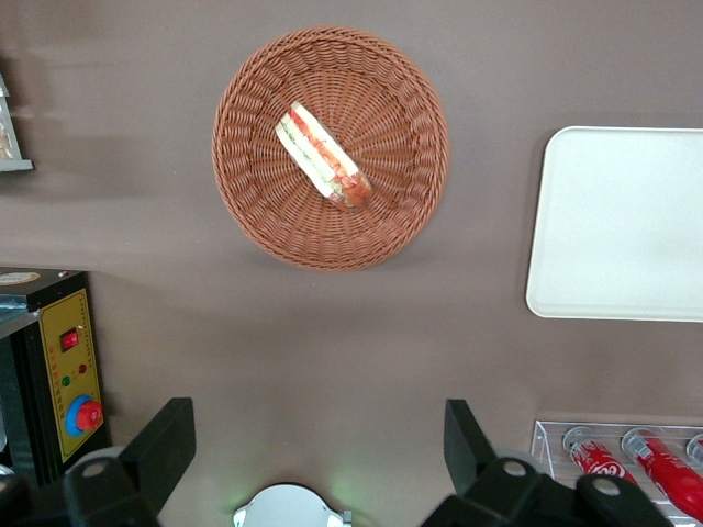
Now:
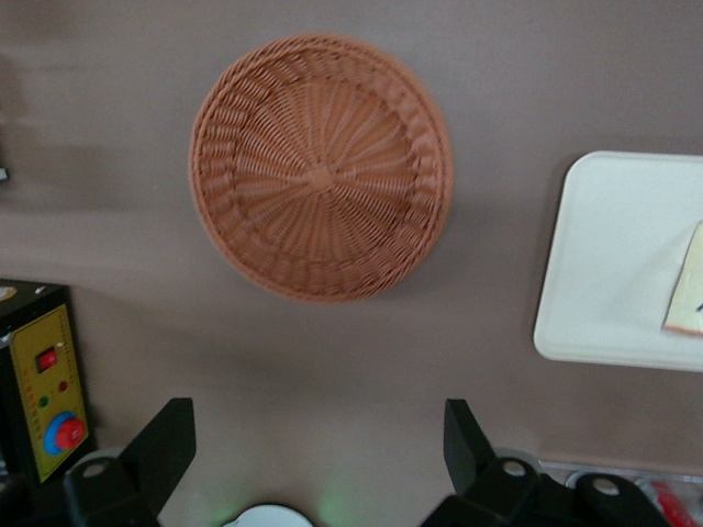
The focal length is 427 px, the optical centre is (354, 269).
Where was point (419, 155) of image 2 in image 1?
[417, 133]
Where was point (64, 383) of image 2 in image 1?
[83, 366]
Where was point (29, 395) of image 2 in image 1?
[54, 373]
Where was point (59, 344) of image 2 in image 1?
[80, 326]
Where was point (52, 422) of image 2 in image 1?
[73, 403]
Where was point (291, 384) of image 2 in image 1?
[303, 358]
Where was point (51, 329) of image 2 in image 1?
[73, 311]
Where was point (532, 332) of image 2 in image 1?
[524, 292]
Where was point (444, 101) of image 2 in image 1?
[437, 86]
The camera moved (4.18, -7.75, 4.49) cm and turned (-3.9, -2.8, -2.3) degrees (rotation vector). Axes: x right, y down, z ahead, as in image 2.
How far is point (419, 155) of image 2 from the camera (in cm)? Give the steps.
Same point in image 1: (417, 133)
Lens distortion: small
Without the rotation = (417, 133) rotated by (3.9, 2.8, 2.3) degrees = (447, 102)
Shift in y = 102 - 155 = -53 px
Pixels from centre = 102 - 269 = -167 px
Depth = (focal length * move down - pixels from centre * move ahead) / shift = (427 * (-7.75) - (-167) * 4.49) / (-53) = (-3309.25 - (-749.83)) / (-53) = -2559.42 / (-53) = 48.3 cm
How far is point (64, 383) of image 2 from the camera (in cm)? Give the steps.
Same point in image 1: (83, 366)
Lens distortion: small
Without the rotation = (83, 366) rotated by (3.9, 2.8, 2.3) degrees = (111, 323)
Shift in y = 323 - 383 = -60 px
Pixels from centre = 323 - 269 = 54 px
Depth = (focal length * move down - pixels from centre * move ahead) / shift = (427 * (-7.75) - 54 * 4.49) / (-60) = (-3309.25 - 242.46) / (-60) = -3551.71 / (-60) = 59.2 cm
